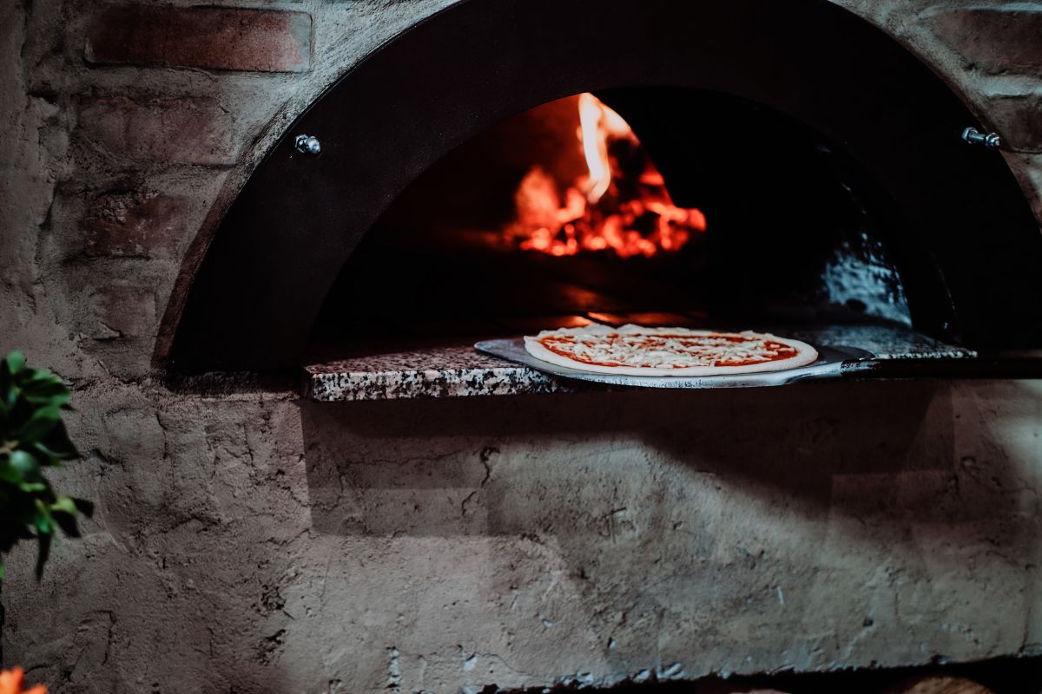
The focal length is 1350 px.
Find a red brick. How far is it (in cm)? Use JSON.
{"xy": [161, 130], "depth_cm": 142.8}
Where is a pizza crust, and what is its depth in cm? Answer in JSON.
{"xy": [635, 355], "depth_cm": 152.6}
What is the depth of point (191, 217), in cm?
144.7
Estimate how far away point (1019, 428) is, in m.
1.697
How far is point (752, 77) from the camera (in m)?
1.525
